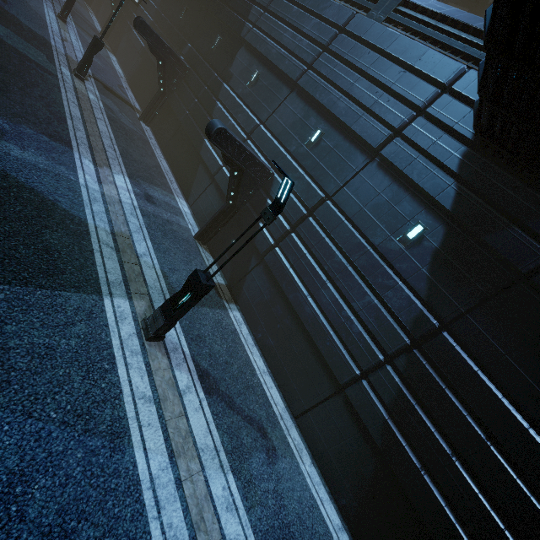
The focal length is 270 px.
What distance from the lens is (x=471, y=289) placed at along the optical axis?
777 centimetres

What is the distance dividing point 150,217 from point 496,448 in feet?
44.9

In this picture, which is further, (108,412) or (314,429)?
(314,429)

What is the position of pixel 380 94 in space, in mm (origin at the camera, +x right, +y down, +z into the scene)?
(4190, -6694, 10273)

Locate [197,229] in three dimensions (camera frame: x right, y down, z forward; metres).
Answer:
(-3.88, -2.18, 14.37)

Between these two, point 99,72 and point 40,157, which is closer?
point 40,157

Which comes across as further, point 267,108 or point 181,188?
point 181,188

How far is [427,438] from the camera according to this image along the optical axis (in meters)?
7.48

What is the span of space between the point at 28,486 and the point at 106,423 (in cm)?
137

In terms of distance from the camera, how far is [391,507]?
25.5ft

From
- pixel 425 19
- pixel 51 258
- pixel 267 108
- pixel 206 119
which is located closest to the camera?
pixel 51 258

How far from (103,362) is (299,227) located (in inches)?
315

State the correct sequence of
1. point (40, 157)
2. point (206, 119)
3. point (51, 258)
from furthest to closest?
point (206, 119), point (40, 157), point (51, 258)

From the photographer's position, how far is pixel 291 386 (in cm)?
1012

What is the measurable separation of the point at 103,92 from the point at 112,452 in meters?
20.9

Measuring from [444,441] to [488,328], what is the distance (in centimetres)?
330

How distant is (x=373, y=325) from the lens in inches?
346

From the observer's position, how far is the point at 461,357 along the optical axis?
7430 millimetres

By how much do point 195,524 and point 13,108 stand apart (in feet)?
45.6

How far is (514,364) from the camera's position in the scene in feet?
22.9

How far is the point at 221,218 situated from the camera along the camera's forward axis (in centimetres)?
1311

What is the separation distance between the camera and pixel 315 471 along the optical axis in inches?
351

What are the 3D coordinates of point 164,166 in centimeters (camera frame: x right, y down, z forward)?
(-657, -646, 1688)
